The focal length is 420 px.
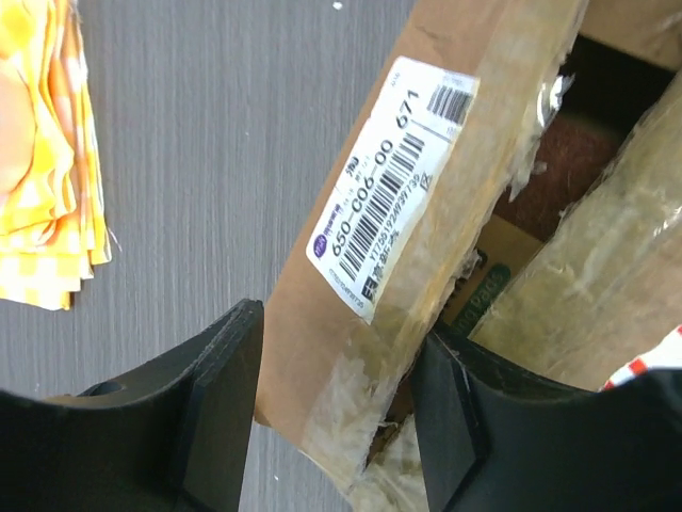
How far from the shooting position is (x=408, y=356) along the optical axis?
11.6 centimetres

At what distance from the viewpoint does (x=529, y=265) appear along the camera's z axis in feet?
0.377

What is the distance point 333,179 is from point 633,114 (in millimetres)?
92

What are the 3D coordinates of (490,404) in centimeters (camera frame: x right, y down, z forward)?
(2.4, 2.3, 6.6)

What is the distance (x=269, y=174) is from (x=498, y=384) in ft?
0.747

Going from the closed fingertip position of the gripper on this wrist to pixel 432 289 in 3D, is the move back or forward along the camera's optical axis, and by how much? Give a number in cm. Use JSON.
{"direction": "back", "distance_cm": 3.8}

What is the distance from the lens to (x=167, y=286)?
0.316 metres

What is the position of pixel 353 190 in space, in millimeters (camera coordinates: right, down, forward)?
(4, -22, 138)

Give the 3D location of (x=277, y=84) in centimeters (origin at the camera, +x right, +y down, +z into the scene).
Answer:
(-4.1, -11.1, 26.7)

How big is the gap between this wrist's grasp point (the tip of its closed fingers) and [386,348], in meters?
0.033

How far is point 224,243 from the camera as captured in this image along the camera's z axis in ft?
0.961

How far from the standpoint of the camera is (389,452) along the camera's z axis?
0.134m

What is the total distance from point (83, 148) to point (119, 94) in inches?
2.13

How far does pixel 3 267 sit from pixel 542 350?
44.5cm

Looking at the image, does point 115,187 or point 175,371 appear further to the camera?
point 115,187

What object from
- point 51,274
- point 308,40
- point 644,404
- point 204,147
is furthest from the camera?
point 51,274

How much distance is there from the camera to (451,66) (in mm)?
116

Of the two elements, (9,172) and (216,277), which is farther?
(9,172)

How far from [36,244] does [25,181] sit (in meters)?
0.057

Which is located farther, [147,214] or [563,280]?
[147,214]

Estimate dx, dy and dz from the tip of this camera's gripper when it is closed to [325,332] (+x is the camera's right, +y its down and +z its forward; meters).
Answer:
(-0.002, 0.007, -0.008)

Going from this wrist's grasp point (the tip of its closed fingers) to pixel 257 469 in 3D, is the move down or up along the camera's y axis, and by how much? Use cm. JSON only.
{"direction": "down", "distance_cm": 13.4}

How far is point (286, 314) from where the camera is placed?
0.159 metres

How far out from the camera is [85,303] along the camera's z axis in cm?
35.1

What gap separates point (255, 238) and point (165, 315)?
102mm

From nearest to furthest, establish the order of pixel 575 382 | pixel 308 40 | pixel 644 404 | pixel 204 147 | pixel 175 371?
pixel 644 404
pixel 175 371
pixel 575 382
pixel 308 40
pixel 204 147

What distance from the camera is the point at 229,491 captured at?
0.104 m
